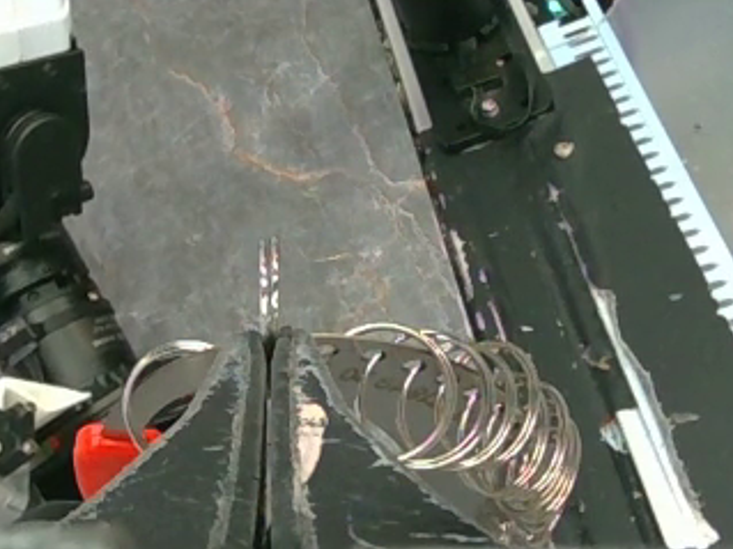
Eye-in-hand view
From where the picture was taken, the point at <56, 458> is about 40.4 cm away.
Between the point at <196, 125> and the point at <129, 382>, the one that comes first in depth is the point at <129, 382>.
Of the point at <127, 423> and the point at <513, 311>, the more remote from the camera is the point at <513, 311>.
Seen from the camera, the point at <699, 65> lies at a depth of 56.9 cm.
In camera coordinates, the point at <649, 132> has a depth of 55.5 cm.
